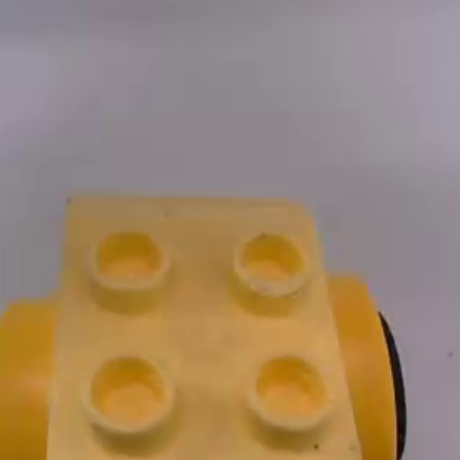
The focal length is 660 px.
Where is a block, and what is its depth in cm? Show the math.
Pixel: (201, 407)
Endpoints: (54, 364), (342, 364)
Size in pixels = 342 - 54 = 288 px
Physical size ≈ 3.3 cm
Depth = focal length * physical size / size in pixels = 660 * 3.3 / 288 = 7.6 cm
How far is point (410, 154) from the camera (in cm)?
17.4
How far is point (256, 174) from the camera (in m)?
0.171
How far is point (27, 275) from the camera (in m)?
0.151
